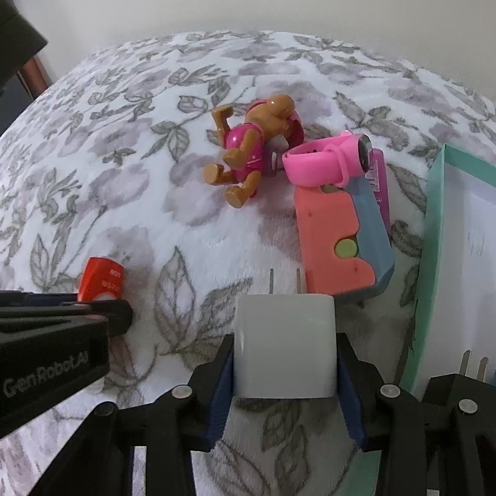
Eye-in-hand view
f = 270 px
Prompt: In the real world, how wide is the white plug block at (283, 334) (centimetres)? Number only.
Response: 3.9

Prompt: Where along the depth axis is the white plug block at (283, 334), counting from the camera (centimetres)? Number only.
Response: 10.1

Prompt: If I'm looking through this camera, how far away is the pink toy at (339, 160) (centimetres)? Number only.
Response: 11.1

